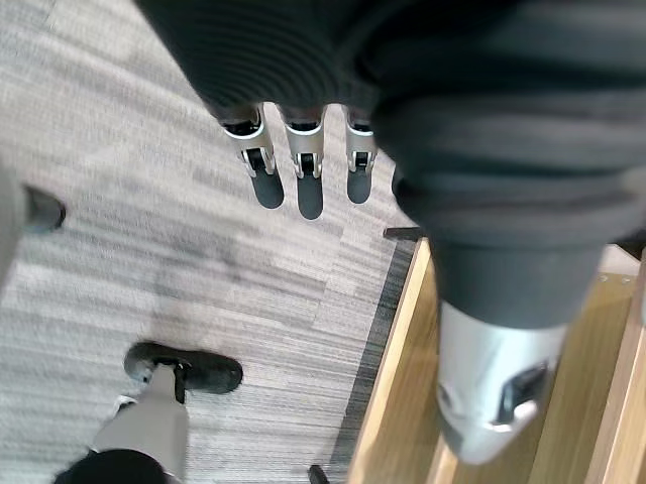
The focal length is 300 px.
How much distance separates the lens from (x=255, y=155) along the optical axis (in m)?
0.143

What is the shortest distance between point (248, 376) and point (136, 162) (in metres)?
0.417

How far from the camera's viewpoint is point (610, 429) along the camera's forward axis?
27.9cm

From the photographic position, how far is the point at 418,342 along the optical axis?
60.4cm

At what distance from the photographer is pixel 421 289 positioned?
1.996 feet

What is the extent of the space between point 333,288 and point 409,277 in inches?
6.17

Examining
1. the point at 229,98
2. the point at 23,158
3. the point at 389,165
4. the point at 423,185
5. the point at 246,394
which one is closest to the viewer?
the point at 423,185

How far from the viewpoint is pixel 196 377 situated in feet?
1.683

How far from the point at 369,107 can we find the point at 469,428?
0.079m

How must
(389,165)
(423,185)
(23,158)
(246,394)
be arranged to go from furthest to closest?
(389,165) → (246,394) → (23,158) → (423,185)

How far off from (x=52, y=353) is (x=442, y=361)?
23.24 inches

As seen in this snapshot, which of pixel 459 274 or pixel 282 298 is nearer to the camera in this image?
pixel 459 274

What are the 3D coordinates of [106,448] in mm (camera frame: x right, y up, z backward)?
(-176, -155, -236)

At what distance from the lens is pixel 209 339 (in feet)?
1.772

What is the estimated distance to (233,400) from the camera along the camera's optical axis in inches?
22.09

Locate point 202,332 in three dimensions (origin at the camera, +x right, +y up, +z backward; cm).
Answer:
(-22.7, -14.5, -53.4)

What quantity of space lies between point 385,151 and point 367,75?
15mm

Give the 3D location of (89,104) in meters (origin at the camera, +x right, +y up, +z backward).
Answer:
(-0.371, 0.223, -0.467)

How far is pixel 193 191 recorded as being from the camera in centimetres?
52.2

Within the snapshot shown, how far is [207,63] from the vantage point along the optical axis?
0.074m

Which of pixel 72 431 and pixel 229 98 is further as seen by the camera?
pixel 72 431

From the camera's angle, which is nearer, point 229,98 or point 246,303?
point 229,98

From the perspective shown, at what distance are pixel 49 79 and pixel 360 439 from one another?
2.584ft
